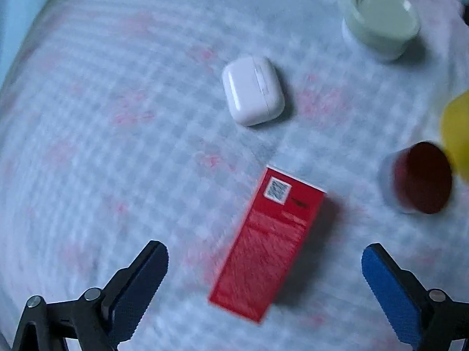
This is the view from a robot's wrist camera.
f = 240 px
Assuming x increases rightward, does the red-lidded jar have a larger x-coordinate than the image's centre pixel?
yes
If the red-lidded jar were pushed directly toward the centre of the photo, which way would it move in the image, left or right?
left
